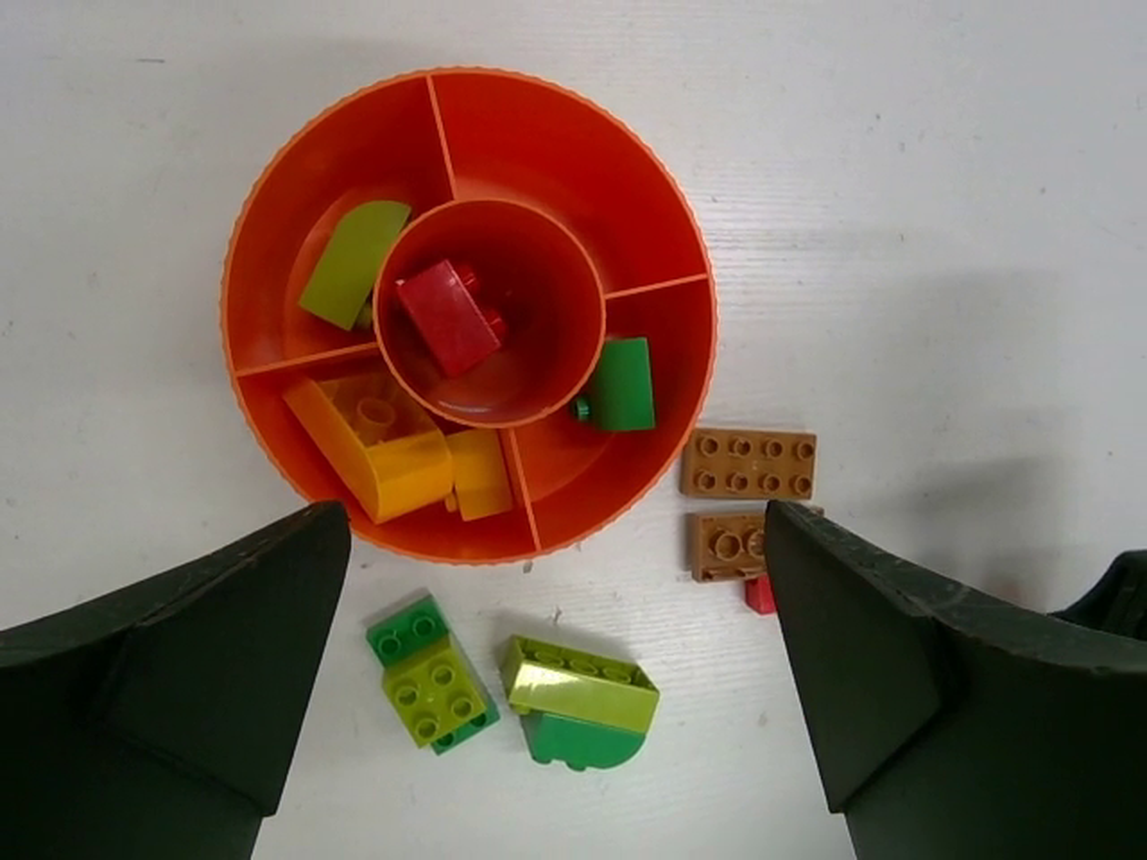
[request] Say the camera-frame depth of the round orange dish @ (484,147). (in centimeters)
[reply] 25.2 centimeters
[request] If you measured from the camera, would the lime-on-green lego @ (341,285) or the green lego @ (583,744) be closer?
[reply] The lime-on-green lego
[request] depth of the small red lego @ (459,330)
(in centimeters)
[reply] 21.2 centimeters
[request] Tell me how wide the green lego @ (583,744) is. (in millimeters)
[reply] 22 millimeters
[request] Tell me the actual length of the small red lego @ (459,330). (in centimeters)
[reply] 3.1 centimeters
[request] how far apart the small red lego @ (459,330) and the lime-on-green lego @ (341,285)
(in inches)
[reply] 2.0 inches
